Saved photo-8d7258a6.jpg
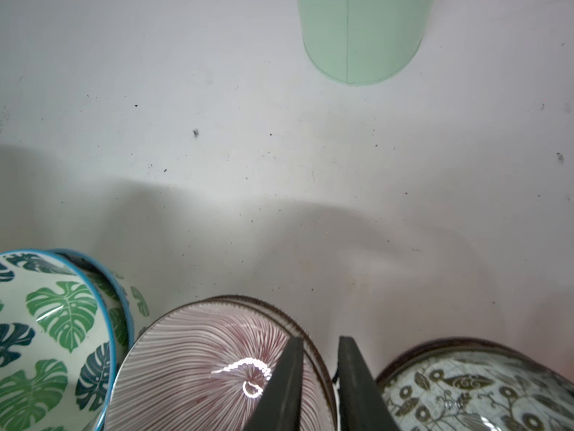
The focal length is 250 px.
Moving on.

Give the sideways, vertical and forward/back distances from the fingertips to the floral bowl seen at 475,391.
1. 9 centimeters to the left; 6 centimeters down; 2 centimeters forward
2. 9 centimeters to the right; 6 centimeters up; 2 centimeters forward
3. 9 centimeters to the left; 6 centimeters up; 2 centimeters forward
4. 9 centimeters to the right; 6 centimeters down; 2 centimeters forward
4
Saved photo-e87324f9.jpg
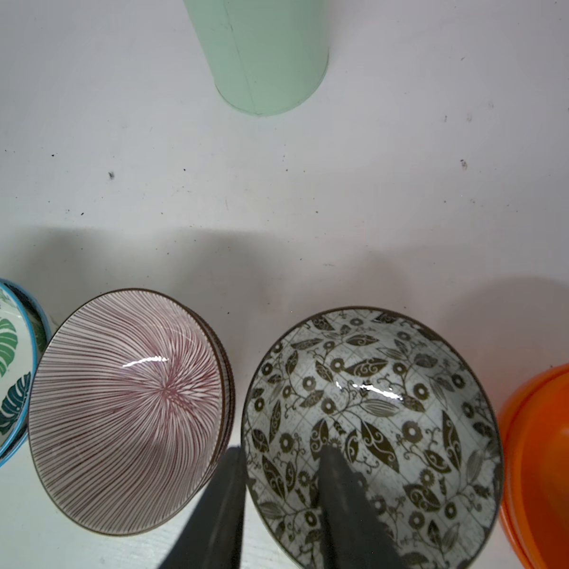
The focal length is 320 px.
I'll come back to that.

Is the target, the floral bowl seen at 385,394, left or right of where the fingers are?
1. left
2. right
2
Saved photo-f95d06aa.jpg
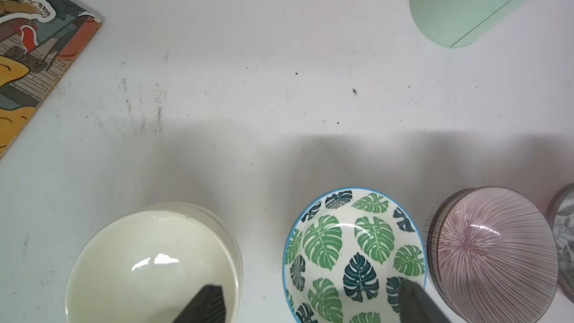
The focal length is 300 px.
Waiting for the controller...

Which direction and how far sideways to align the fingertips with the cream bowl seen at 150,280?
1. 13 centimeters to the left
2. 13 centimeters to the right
1
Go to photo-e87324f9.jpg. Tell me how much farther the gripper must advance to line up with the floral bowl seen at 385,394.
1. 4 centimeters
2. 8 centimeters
2
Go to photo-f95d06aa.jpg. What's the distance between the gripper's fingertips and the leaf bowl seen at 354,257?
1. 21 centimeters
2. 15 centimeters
1
